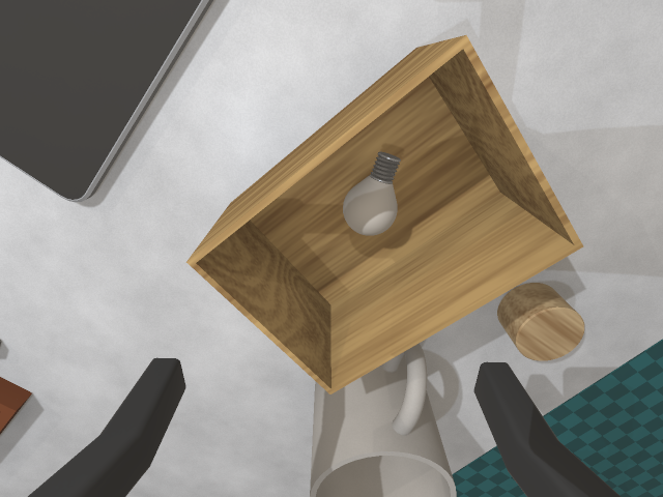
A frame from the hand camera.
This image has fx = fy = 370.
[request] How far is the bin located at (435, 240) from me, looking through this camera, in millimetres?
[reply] 207 mm
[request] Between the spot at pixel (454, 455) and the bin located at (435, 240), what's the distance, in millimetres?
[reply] 195 mm
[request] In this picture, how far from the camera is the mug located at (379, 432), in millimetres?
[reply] 190 mm
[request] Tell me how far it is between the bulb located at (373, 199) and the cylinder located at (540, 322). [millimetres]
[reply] 120 mm
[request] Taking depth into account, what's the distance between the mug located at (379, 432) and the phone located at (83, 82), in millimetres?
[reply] 220 mm
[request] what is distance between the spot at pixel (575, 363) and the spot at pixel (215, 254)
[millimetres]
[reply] 250 mm
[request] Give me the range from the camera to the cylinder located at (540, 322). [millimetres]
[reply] 208 mm
